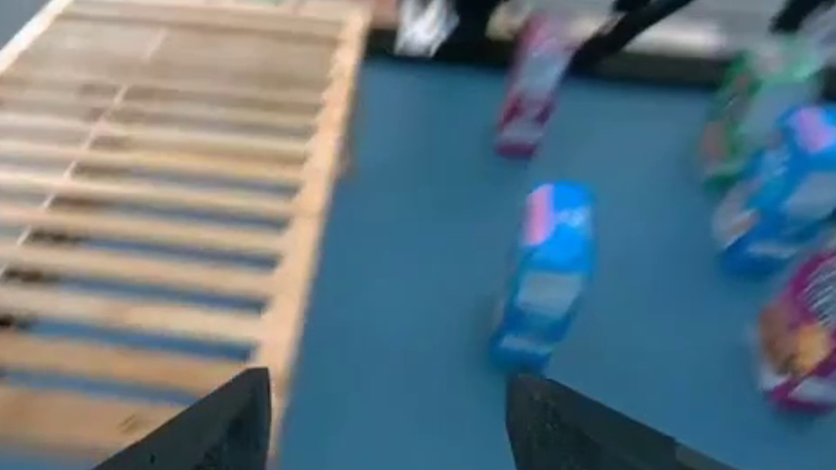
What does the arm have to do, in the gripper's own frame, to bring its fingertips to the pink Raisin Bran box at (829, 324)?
Right by 319 mm, down by 96 mm, forward by 257 mm

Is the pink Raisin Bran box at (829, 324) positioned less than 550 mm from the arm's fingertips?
Yes

